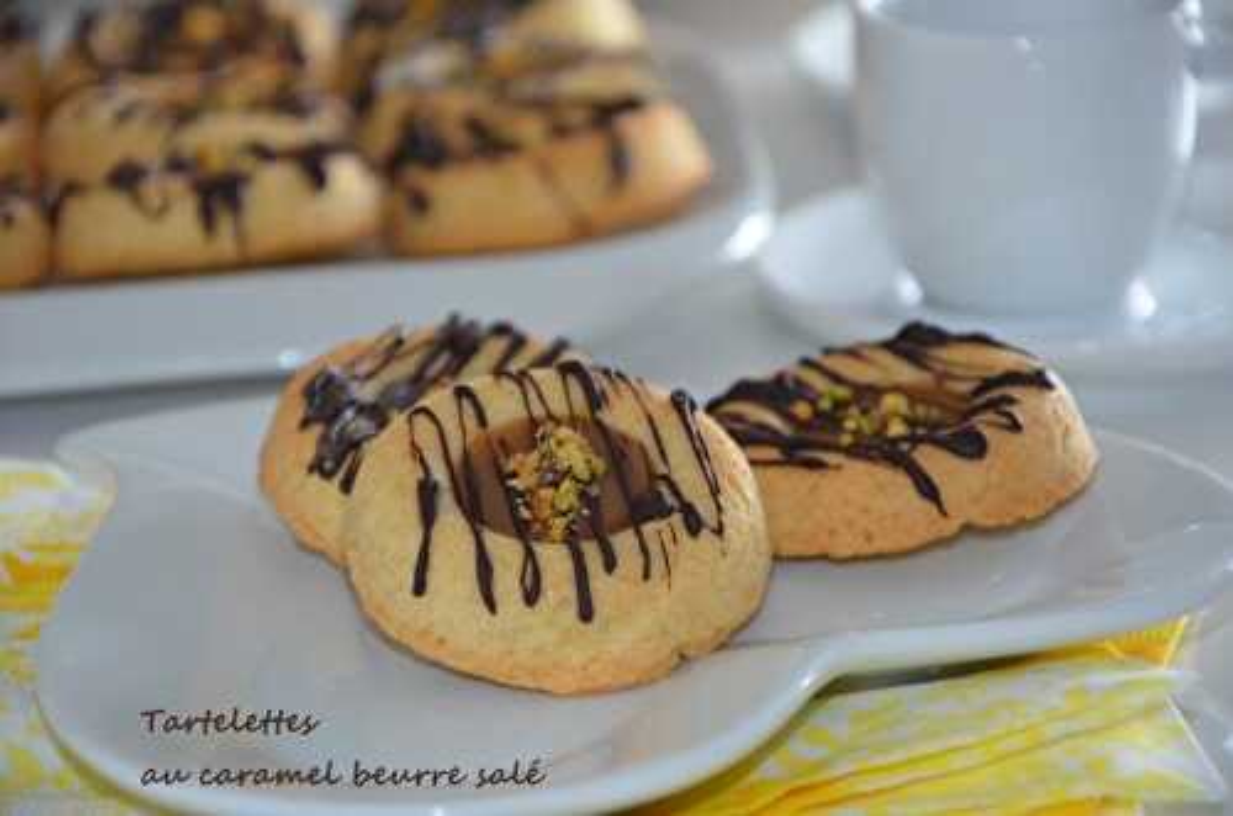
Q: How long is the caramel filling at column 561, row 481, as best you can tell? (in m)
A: 0.033 m.
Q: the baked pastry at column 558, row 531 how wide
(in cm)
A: 7.0 cm.
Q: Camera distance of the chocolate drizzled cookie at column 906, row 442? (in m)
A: 0.535 m.
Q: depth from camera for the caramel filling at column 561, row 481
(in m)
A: 0.510 m.
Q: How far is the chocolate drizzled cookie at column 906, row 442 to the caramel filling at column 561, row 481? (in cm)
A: 6.5 cm.
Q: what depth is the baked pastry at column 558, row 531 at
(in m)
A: 0.504 m.
